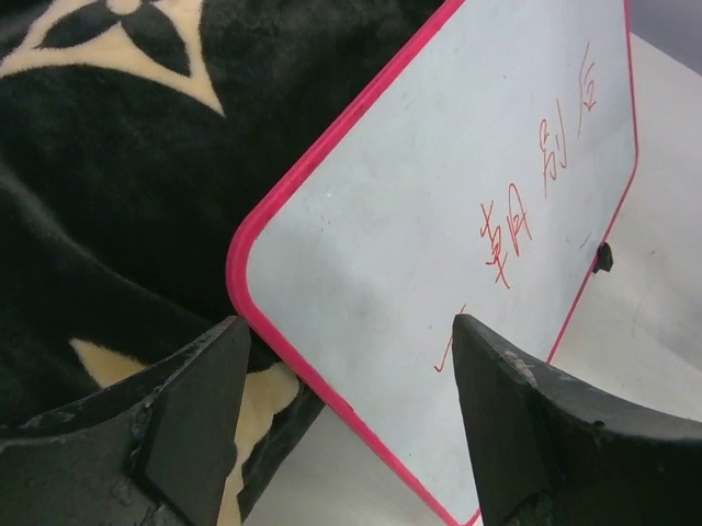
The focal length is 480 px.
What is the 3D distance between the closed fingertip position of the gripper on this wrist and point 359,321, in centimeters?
6.5

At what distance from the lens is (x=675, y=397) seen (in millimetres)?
427

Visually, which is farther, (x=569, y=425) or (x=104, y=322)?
(x=104, y=322)

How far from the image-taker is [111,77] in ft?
0.772

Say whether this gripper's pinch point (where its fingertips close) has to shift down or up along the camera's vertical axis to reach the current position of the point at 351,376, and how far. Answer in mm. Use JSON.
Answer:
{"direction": "down", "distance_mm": 32}

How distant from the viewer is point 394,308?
0.759ft

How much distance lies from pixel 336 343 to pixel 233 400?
7.8 cm

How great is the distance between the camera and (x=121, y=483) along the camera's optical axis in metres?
0.071

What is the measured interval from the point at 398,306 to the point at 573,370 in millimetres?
271

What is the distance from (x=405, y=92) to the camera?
212mm

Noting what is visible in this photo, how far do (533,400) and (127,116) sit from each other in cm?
22.5

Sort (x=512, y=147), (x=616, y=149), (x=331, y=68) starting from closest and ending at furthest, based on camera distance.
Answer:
(x=331, y=68) → (x=512, y=147) → (x=616, y=149)

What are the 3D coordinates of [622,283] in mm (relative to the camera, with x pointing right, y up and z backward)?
(273, -20, -472)

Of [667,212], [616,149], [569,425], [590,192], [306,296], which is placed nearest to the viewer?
[569,425]

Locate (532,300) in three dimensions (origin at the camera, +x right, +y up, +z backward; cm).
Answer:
(13.6, -2.8, -35.3)

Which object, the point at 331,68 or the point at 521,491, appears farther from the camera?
the point at 331,68

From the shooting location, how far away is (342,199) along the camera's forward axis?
0.638 ft

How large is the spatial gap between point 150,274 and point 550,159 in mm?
275

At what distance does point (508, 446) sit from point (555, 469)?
2.3 cm

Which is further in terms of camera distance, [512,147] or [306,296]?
[512,147]

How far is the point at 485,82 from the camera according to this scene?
0.849ft

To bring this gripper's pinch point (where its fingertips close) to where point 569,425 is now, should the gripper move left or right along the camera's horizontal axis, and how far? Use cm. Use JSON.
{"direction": "right", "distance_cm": 3.2}

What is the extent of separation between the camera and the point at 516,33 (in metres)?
0.275

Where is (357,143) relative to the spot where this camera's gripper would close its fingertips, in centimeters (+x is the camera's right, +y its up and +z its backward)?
(0.3, 6.9, -4.7)

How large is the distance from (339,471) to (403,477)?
114 mm

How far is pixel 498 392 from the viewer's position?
9.9 centimetres

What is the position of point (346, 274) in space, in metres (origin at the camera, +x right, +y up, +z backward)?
(-0.002, -0.005, -0.203)
